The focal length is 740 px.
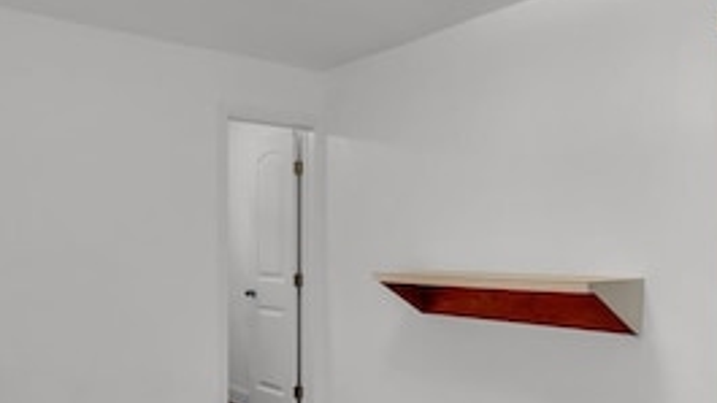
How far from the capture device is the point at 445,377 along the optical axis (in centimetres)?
403

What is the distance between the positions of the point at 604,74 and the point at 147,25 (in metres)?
2.45

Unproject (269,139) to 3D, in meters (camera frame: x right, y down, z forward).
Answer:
(-0.62, -0.44, 5.50)

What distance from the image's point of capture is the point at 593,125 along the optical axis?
3.30 meters

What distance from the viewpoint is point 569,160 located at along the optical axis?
3410 millimetres

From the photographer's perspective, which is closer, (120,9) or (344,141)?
(120,9)

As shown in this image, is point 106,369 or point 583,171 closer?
point 583,171

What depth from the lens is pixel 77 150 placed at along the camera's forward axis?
4165 mm

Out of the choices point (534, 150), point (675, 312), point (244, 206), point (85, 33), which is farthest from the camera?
point (244, 206)

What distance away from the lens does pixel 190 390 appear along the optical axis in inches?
174

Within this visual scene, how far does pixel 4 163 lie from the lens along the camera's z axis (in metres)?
3.97

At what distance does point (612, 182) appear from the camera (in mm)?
3204

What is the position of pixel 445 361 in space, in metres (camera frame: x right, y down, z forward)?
(0.49, 0.89, 4.04)

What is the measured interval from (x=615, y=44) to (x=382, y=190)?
69.3 inches

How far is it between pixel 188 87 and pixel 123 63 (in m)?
0.38

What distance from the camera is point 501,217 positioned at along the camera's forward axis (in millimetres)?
3757

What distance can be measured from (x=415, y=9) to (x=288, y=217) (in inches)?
75.8

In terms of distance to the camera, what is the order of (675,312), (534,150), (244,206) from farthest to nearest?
(244,206) > (534,150) > (675,312)

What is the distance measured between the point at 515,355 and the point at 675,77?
1.53 m

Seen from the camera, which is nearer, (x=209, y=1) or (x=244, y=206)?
(x=209, y=1)

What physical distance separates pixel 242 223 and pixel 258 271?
46 cm

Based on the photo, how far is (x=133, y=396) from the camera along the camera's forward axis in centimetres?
422

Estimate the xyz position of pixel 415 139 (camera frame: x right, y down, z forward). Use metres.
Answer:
(0.35, -0.35, 4.34)
